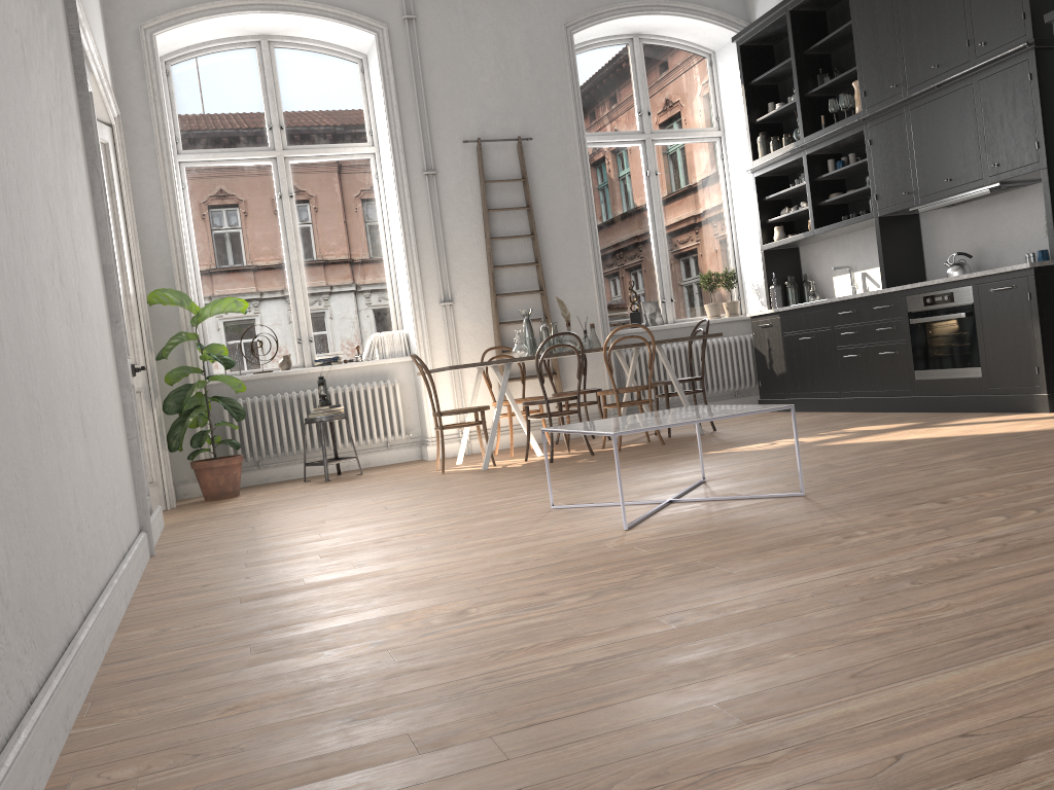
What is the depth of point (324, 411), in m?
7.551
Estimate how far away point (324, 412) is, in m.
7.543
